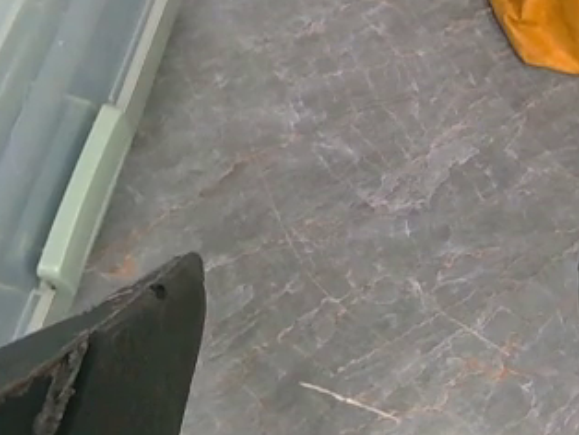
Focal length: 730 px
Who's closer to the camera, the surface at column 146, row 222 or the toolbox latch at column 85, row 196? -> Weighing the surface at column 146, row 222 against the toolbox latch at column 85, row 196 for camera distance, the nearer is the toolbox latch at column 85, row 196.
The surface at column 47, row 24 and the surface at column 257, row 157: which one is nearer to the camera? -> Of the surface at column 47, row 24 and the surface at column 257, row 157, the shallower in depth is the surface at column 47, row 24.
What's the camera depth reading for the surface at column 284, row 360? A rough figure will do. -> Seen from the camera, the surface at column 284, row 360 lies at a depth of 19 inches.
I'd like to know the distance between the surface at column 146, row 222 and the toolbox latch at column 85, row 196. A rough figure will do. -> A string stretched from the surface at column 146, row 222 to the toolbox latch at column 85, row 196 would measure 5 inches.
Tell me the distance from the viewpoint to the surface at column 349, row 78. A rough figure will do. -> The camera's distance to the surface at column 349, row 78 comes out to 21 inches.
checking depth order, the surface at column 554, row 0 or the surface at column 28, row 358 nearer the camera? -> Depth-wise, of the surface at column 554, row 0 and the surface at column 28, row 358, the nearer is the surface at column 28, row 358.
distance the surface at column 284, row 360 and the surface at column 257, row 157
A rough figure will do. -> Measured point to point, the surface at column 284, row 360 and the surface at column 257, row 157 are 6 inches apart.
